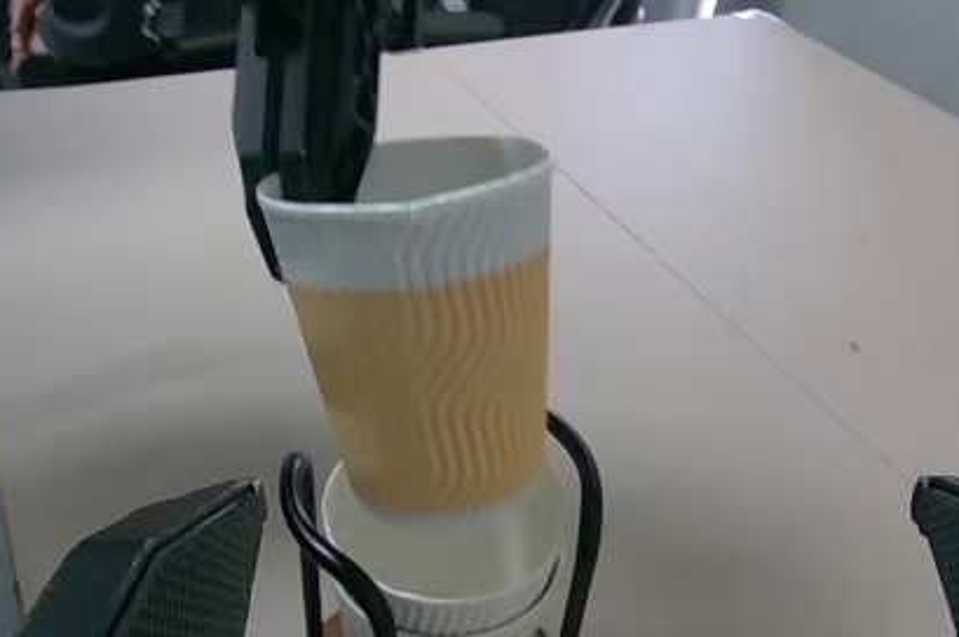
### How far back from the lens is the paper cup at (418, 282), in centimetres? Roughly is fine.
19 centimetres.

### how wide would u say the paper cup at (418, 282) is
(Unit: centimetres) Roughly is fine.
6 centimetres or so.

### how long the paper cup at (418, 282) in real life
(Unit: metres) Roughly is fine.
Roughly 0.09 metres at its longest.

